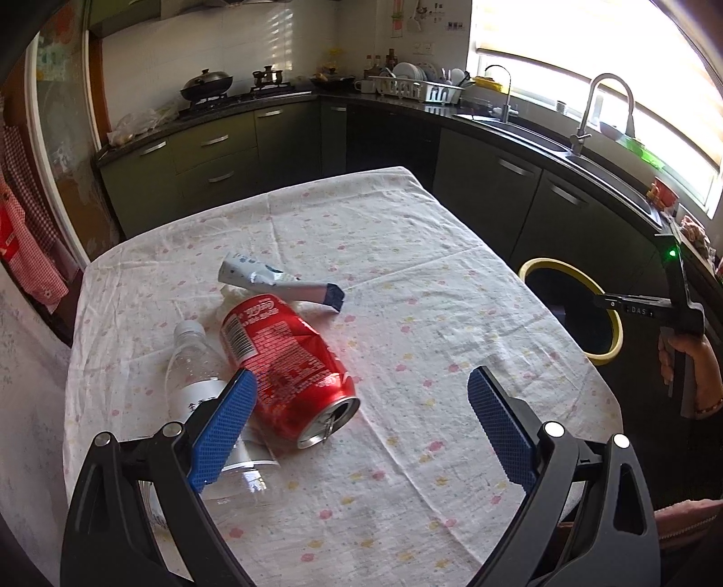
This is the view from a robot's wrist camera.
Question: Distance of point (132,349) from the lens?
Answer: ~23 cm.

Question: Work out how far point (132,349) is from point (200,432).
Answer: ~25 cm.

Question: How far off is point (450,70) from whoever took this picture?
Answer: ~100 cm.

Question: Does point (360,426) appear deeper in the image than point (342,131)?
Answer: No.

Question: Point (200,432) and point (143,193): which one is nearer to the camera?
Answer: Point (200,432).

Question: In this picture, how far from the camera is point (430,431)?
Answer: ~19 cm.

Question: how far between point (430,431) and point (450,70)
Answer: ~156 cm.

